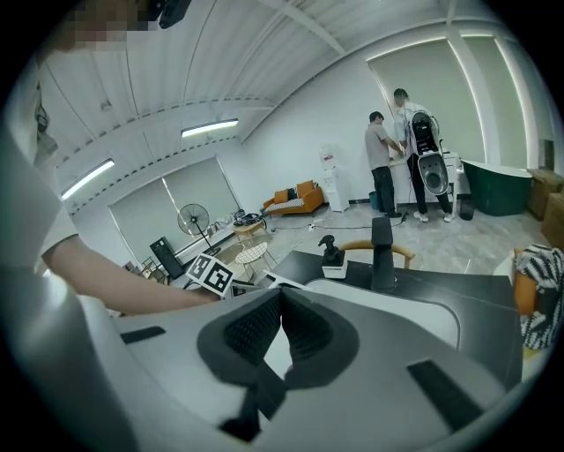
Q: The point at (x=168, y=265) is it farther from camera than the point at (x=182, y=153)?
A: No.
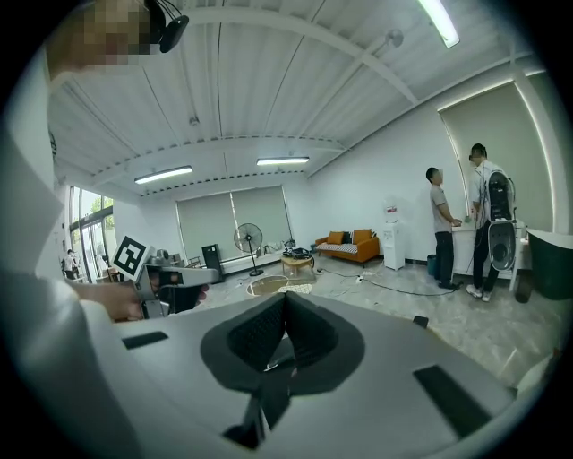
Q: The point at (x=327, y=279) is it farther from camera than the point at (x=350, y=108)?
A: Yes.
